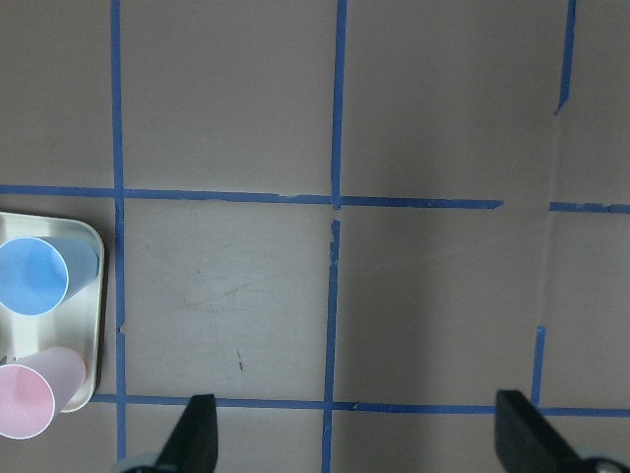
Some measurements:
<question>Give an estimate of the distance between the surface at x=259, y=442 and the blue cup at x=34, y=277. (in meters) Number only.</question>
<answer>0.311</answer>
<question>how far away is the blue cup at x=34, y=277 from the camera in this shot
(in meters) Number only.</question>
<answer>0.480</answer>
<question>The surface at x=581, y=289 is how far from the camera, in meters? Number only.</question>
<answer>0.520</answer>
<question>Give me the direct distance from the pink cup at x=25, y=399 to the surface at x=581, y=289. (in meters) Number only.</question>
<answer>0.627</answer>
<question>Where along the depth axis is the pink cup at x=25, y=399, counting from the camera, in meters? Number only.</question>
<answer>0.488</answer>
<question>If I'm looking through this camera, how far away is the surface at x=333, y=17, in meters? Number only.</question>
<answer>0.485</answer>
